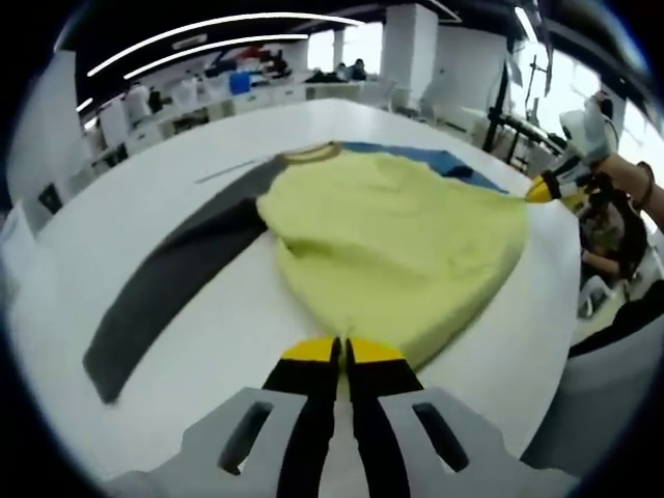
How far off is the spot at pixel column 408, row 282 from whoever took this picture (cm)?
17.0cm.
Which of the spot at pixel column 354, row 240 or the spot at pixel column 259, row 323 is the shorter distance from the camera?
The spot at pixel column 259, row 323.
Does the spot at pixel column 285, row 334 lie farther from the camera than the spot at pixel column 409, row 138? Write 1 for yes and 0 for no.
0
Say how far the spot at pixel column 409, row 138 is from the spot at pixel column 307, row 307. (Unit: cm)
52.4cm.
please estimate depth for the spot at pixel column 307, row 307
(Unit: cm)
16.7cm.
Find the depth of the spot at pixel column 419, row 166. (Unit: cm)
30.8cm.
